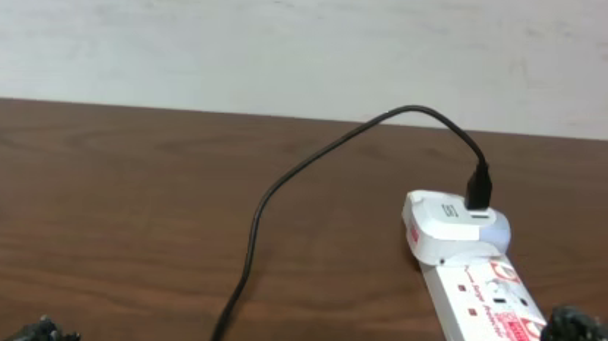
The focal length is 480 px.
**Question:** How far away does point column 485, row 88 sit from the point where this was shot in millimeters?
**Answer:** roughly 606 millimetres

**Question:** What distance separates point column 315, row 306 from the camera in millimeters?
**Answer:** roughly 330 millimetres

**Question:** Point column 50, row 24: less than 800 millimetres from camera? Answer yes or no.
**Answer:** yes

